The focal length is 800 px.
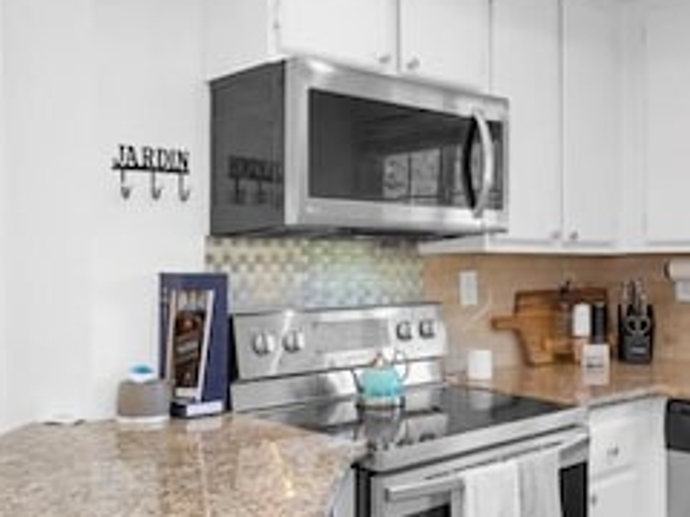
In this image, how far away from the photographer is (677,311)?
316cm

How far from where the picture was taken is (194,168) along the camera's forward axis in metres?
2.29

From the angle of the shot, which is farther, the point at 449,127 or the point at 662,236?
the point at 662,236

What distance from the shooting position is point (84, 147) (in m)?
2.14

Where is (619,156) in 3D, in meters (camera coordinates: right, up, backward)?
(1.09, 0.40, -3.05)

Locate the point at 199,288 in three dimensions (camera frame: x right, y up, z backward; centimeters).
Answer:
(-36, -8, -214)

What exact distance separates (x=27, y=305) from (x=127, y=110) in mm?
572

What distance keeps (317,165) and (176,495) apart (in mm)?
959

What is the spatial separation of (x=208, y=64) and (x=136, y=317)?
72 centimetres

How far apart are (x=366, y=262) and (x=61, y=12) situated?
3.66 feet

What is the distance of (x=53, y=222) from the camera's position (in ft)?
7.14

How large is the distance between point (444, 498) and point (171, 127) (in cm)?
122

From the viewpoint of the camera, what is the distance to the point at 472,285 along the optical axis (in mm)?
2930

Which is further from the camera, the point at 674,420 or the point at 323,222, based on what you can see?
the point at 674,420

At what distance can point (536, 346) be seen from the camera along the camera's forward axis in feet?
10.00

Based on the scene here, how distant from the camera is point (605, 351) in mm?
2850

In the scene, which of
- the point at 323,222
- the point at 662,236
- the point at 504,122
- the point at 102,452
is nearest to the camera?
the point at 102,452

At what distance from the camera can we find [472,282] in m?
2.93

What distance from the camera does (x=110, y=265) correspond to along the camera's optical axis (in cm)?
216

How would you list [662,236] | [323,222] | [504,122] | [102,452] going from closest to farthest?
[102,452]
[323,222]
[504,122]
[662,236]

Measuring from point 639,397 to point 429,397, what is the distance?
67 centimetres

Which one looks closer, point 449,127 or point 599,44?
point 449,127

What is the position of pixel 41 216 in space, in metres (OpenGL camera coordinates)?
(-0.77, 0.11, -2.20)
